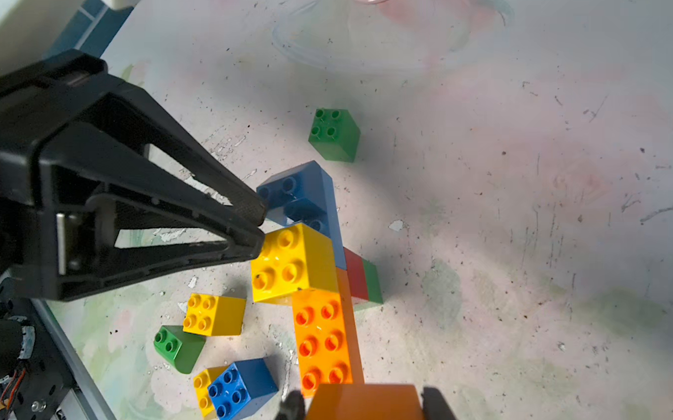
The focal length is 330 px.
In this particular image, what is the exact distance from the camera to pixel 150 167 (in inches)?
5.13

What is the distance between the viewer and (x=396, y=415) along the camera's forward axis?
78mm

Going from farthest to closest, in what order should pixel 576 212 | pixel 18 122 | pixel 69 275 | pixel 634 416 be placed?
pixel 576 212, pixel 634 416, pixel 69 275, pixel 18 122

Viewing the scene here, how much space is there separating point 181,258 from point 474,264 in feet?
0.70

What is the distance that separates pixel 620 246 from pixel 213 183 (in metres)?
0.27

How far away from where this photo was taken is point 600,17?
282 millimetres

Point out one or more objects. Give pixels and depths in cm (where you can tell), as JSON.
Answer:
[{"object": "red brick", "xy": [357, 272]}, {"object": "blue brick", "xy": [302, 193], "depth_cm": 19.8}, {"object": "oblong orange brick", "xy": [324, 341], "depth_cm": 17.6}, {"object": "yellow brick", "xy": [290, 262], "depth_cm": 16.9}]

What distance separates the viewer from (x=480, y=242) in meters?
0.27

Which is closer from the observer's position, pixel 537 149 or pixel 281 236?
pixel 281 236

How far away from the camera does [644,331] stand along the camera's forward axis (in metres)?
0.21

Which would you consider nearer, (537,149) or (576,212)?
(576,212)

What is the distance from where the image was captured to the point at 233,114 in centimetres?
41.8

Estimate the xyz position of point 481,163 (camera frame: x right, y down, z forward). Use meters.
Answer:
(0.127, -0.038, 0.285)

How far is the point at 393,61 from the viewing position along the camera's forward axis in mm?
351

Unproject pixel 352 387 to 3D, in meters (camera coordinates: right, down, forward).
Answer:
(0.005, 0.044, 0.089)

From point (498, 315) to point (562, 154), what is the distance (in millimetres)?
132

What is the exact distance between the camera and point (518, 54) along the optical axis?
0.30 m

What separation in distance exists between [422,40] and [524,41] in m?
0.10
